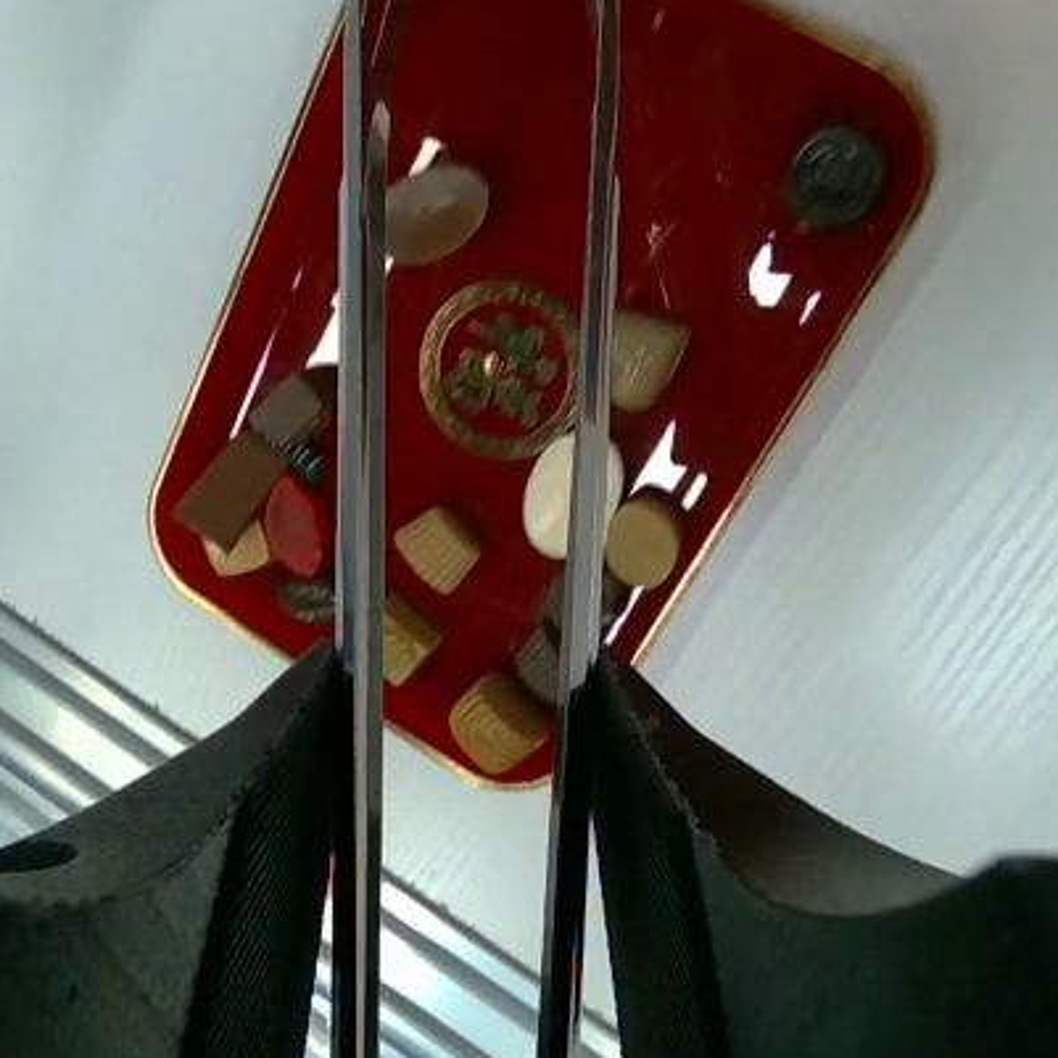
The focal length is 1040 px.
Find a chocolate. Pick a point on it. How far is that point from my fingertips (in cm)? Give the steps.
Where the fingertips would meet: pixel (464, 665), depth: about 14.9 cm
Chocolate: pixel (225, 499), depth: about 33.3 cm
Ahead = object depth - fingertip depth = 33.3 - 14.9 = 18.4 cm
Right of the fingertips: about -8.1 cm
Down from the fingertips: about -3.1 cm
Distance = sqrt(ahead^2 + right^2 + down^2) = sqrt(18.4^2 + (-8.1)^2 + (-3.1)^2) = 20.3 cm
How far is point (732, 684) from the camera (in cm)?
32.3
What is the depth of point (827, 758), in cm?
32.0
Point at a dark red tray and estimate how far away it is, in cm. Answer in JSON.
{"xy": [729, 80], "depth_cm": 27.8}
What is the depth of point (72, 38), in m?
0.336
